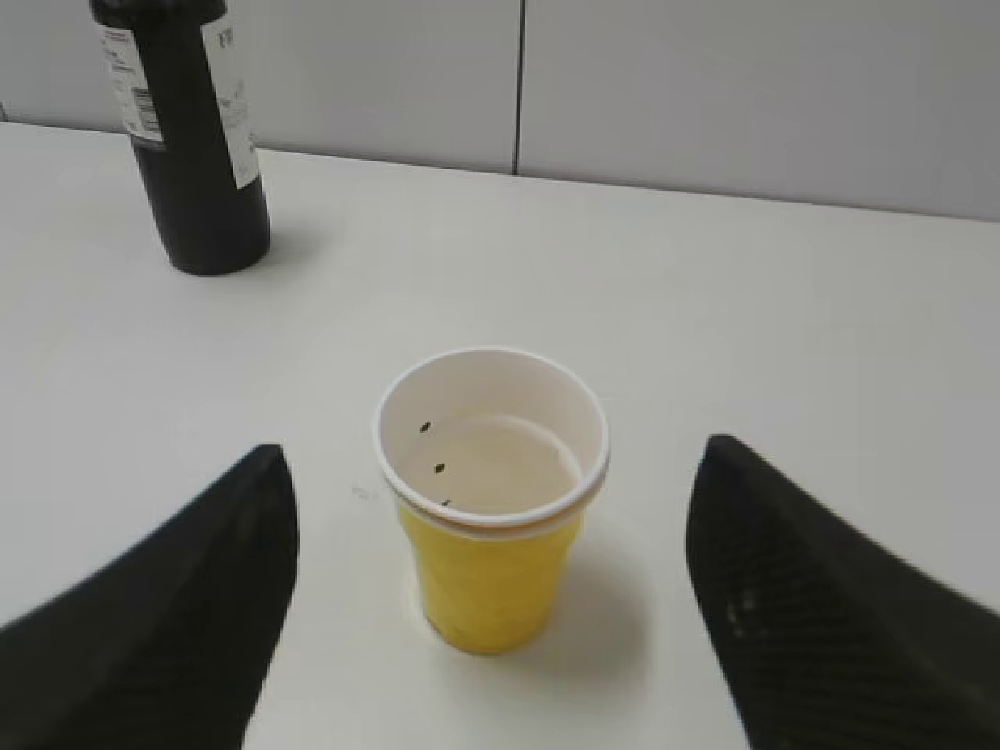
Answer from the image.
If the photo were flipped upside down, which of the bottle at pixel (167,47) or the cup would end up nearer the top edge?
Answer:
The cup
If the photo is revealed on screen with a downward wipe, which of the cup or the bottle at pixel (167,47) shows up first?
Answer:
The bottle
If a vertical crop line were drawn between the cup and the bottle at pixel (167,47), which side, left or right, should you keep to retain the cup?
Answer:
Right
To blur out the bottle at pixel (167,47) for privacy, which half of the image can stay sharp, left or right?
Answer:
Right
